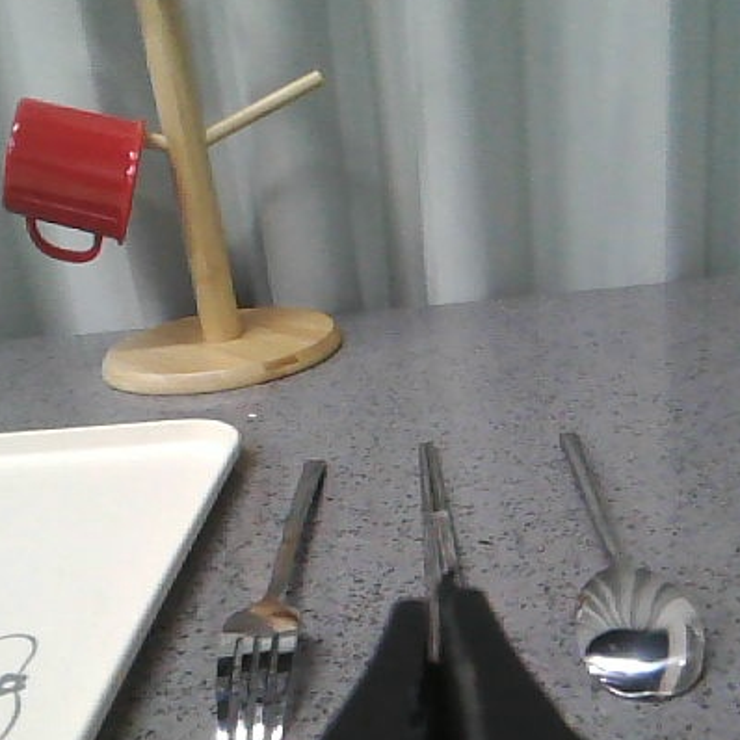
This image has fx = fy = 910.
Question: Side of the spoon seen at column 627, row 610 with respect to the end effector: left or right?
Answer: right

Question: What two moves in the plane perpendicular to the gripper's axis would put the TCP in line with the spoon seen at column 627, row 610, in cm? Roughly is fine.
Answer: right 6 cm, down 8 cm

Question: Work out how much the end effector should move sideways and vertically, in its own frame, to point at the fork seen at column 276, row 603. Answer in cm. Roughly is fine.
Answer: left 5 cm, down 9 cm

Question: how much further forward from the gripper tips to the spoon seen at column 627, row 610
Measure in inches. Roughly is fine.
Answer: around 6 in

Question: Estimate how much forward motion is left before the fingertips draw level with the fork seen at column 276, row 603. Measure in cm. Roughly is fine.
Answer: around 15 cm

